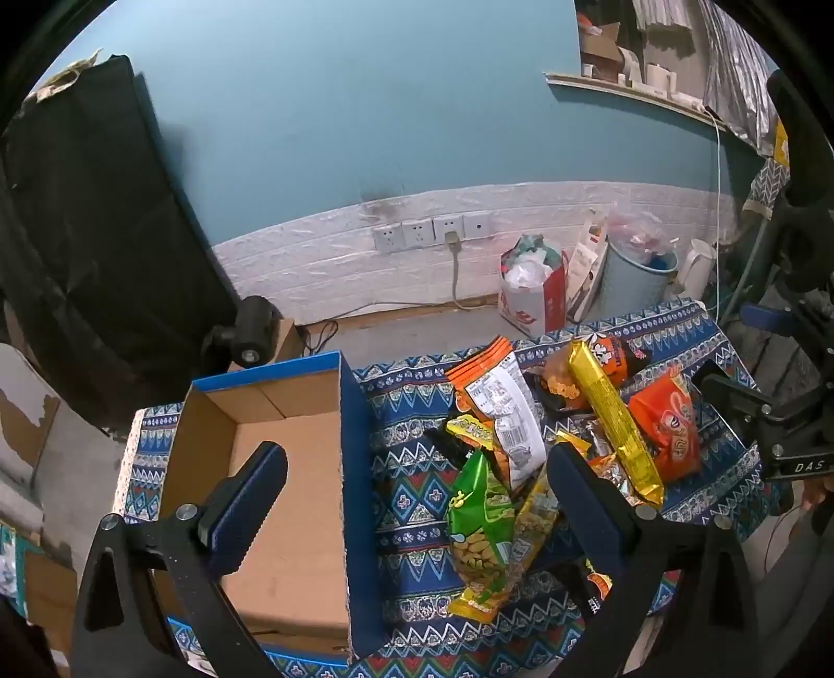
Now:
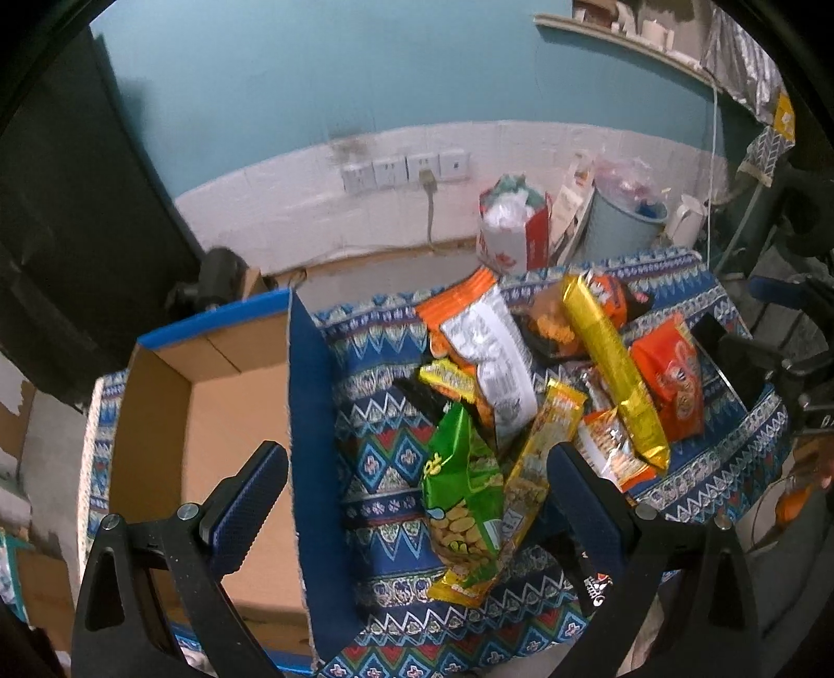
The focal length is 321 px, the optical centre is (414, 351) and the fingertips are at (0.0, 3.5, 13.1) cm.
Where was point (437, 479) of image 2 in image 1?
[459, 511]
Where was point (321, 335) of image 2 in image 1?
[361, 390]
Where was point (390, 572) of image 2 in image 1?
[415, 592]
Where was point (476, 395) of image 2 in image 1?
[494, 444]
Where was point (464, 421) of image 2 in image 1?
[483, 464]
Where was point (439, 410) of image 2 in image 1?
[463, 456]
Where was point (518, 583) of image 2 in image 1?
[527, 603]
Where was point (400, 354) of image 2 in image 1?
[430, 409]
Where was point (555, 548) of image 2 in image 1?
[561, 572]
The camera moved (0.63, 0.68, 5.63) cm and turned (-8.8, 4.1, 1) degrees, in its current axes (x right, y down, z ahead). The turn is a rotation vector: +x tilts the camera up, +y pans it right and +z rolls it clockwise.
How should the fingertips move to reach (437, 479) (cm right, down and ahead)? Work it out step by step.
Match in image 1: (459, 511)
Lens distortion: too large to triangulate
Depth by eye ≈ 21.0 cm
Right of the camera ≈ 1.6 cm
Down from the camera ≈ 8.9 cm
From the fingertips = (right, down, depth) − fingertips = (1.6, 8.9, 21.0) − (0.0, 3.5, 13.1) = (1.6, 5.4, 7.9) cm
Would closing now pinch that exact spot? no
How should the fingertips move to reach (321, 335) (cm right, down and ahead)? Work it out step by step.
Match in image 1: (361, 390)
Lens distortion: too large to triangulate
Depth by eye ≈ 33.4 cm
Right of the camera ≈ -10.0 cm
Down from the camera ≈ -1.7 cm
From the fingertips = (right, down, depth) − fingertips = (-10.0, -1.7, 33.4) − (0.0, 3.5, 13.1) = (-10.0, -5.2, 20.3) cm
Would closing now pinch that exact spot? no
